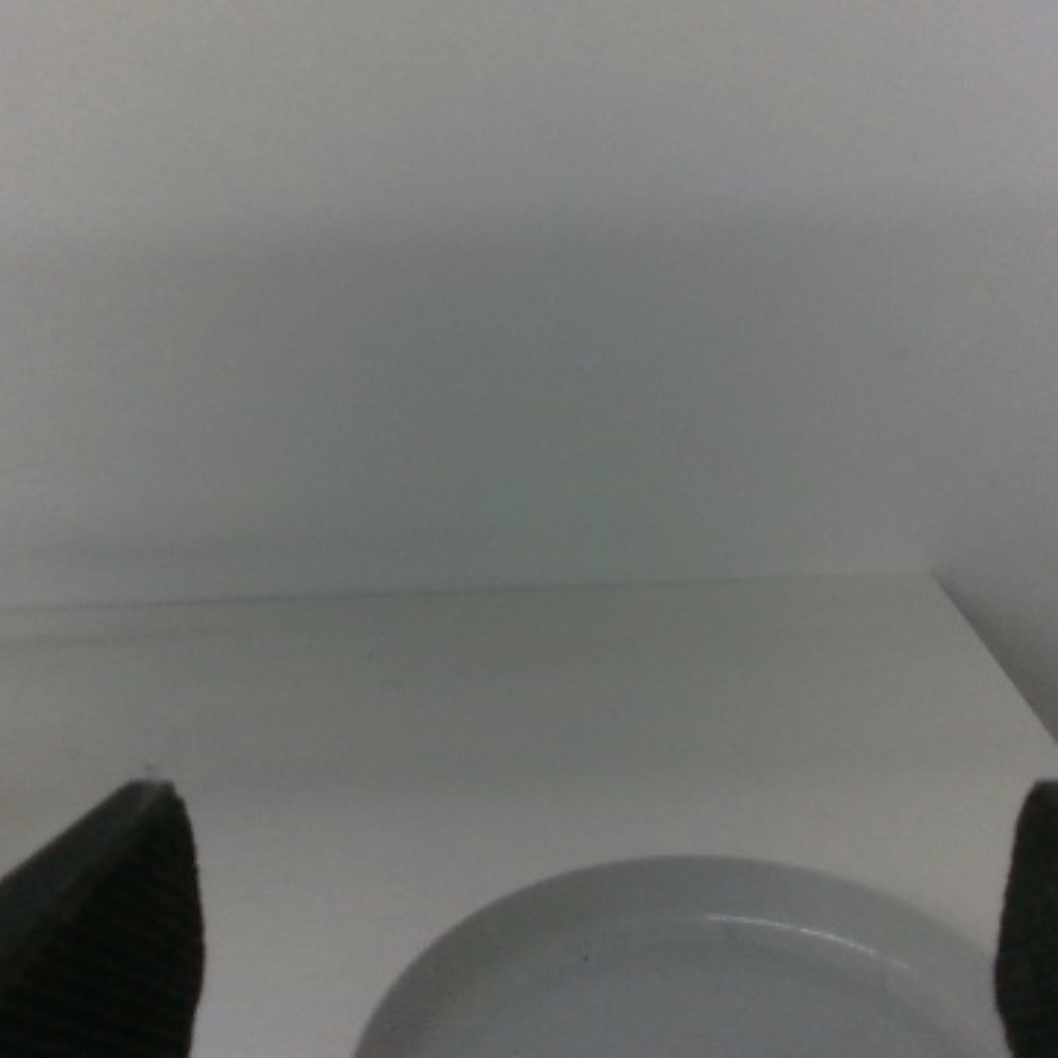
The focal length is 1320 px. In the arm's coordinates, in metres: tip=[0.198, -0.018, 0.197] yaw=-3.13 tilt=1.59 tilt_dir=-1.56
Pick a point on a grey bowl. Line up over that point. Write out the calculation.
Grey bowl: at (680, 971)
Going straight down, the gripper lands: below the picture
Gap right in the picture ~ 0.031 m
Gap up in the picture ~ 0.229 m
Picture right, in the arm's axes = (cos(yaw), sin(yaw)) = (cos(-3.13), sin(-3.13)) = (-1.000, -0.012)
Picture up, in the arm's axes = (-sin(yaw), cos(yaw)) = (0.012, -1.000)
Move = gap right * picture right + gap up * picture up = 0.031 * (-1.000, -0.012) + 0.229 * (0.012, -1.000) = (-0.028, -0.229) m
New position = tip + move = (0.198, -0.018) + (-0.028, -0.229) = (0.170, -0.247) m
Distance to move = sqrt((-0.028)**2 + (-0.229)**2) = 0.231 m
Lined up before moving (within 0.02 m)? 0.231 >= 0.02, so no
